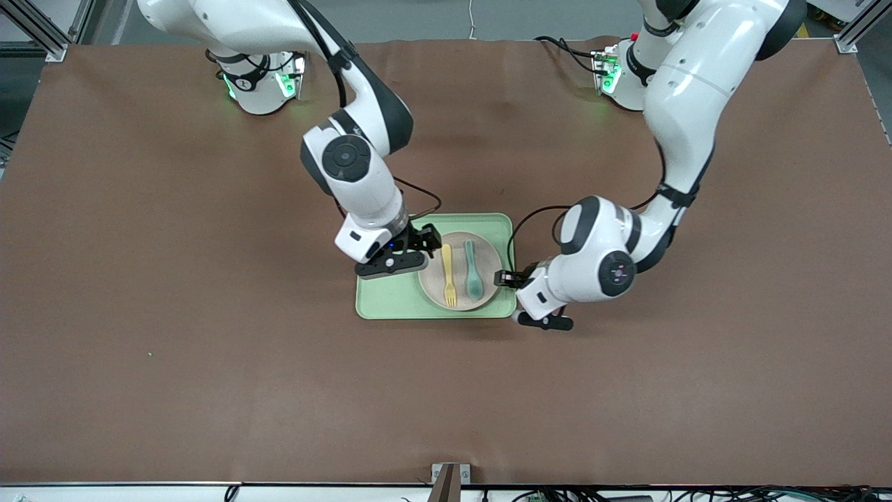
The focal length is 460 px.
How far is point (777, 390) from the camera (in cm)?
101.6
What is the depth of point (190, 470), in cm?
98.0
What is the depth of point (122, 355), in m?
1.067
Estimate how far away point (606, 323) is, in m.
1.075
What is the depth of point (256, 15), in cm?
62.6
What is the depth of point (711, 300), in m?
1.092
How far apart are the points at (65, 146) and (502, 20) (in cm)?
206.9
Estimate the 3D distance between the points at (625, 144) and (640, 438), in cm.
74.4
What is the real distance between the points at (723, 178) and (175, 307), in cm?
142.3
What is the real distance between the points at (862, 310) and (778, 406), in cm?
32.3
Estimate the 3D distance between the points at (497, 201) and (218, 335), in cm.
75.3
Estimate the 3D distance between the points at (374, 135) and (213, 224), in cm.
70.5
